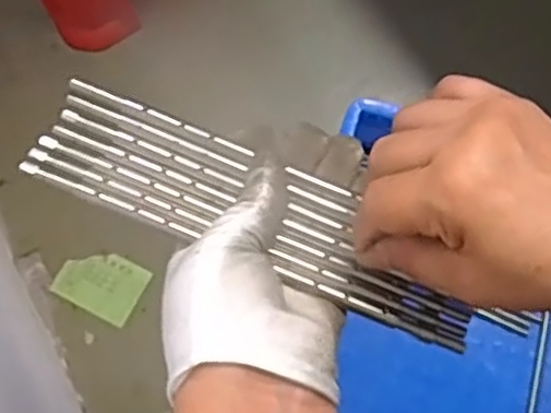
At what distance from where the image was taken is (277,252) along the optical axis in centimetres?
36.0

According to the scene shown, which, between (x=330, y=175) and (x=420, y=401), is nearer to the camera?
(x=330, y=175)

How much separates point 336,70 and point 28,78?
362 millimetres

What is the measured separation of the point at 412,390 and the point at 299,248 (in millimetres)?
485

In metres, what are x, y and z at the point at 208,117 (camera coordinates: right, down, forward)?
(-0.078, -0.106, 0.910)

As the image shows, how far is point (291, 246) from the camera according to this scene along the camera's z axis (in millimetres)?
363

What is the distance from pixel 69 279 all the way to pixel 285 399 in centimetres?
60.7

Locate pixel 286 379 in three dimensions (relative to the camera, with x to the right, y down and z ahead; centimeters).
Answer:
(0.5, 6.5, 30.3)

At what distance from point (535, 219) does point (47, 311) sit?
68.6 cm

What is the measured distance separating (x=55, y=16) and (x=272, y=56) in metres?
0.26

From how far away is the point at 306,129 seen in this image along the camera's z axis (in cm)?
37.1

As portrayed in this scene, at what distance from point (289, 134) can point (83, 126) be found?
3.80 inches

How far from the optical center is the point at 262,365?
11.79 inches

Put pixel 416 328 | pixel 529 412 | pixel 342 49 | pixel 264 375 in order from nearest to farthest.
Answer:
pixel 264 375 < pixel 416 328 < pixel 529 412 < pixel 342 49

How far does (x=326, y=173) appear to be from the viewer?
0.37 m

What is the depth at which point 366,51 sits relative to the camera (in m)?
0.90

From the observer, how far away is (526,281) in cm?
28.6

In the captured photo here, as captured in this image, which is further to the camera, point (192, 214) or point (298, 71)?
point (298, 71)

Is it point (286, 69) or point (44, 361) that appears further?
point (286, 69)

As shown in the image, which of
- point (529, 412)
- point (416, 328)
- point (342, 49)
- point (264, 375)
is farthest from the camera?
point (342, 49)

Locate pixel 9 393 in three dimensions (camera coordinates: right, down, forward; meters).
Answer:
(-0.216, 0.151, 0.685)

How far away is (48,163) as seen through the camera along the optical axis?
36.1 cm

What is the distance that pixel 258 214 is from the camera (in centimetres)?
34.0
